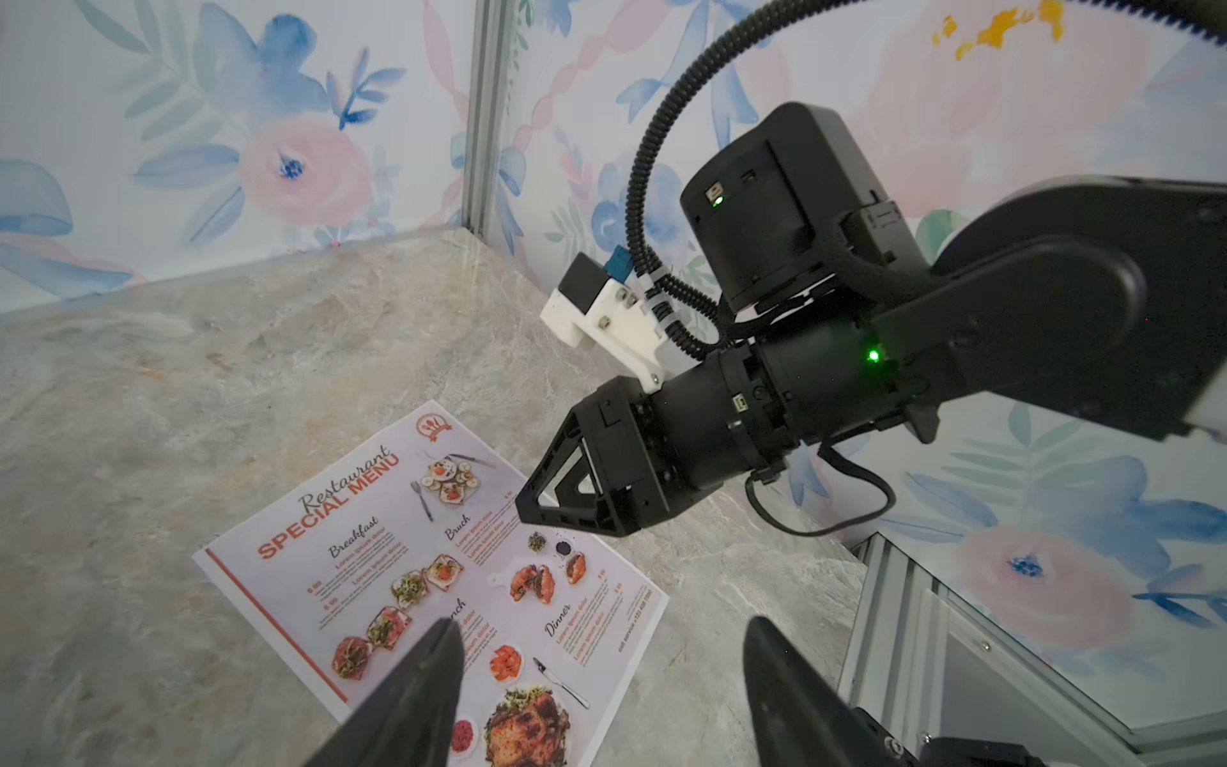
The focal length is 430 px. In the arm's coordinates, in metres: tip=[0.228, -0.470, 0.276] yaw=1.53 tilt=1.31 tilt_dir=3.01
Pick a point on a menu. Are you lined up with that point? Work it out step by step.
Menu: pixel (393, 544)
Going straight down, the gripper lands: below the image
Error right in the image ≈ -0.097 m
Error up in the image ≈ 0.143 m
Image right, in the arm's axes = (cos(yaw), sin(yaw)) = (cos(1.53), sin(1.53)) = (0.041, 0.999)
Image up, in the arm's axes = (-sin(yaw), cos(yaw)) = (-0.999, 0.041)
Move = error right × image right + error up × image up = -0.097 × (0.041, 0.999) + 0.143 × (-0.999, 0.041) = (-0.147, -0.091) m
New position = tip + move = (0.228, -0.470) + (-0.147, -0.091) = (0.081, -0.561) m
Length of the move = √((-0.147)² + (-0.091)²) = 0.173 m
Lined up (within 0.02 m)? 0.173 ≥ 0.02, so no
